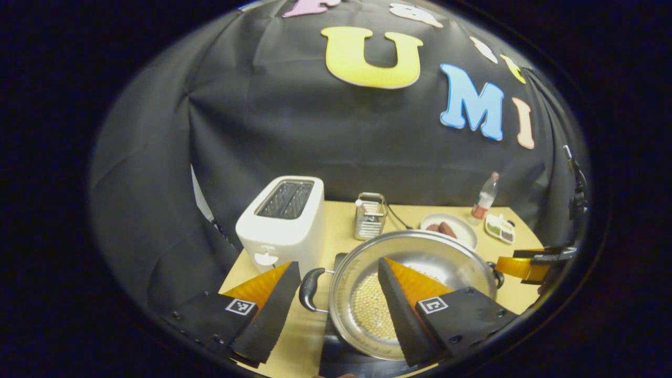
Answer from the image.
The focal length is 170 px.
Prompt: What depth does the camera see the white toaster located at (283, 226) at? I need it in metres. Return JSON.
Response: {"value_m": 0.248}

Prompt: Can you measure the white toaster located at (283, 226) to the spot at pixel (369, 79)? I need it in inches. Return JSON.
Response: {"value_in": 19.2}

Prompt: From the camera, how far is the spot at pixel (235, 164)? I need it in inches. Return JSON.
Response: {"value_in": 21.7}

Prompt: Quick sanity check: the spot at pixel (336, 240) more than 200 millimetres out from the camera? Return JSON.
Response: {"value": true}

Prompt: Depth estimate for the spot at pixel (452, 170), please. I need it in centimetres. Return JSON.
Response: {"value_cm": 51.1}

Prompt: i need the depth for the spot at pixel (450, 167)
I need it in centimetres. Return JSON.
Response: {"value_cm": 50.6}

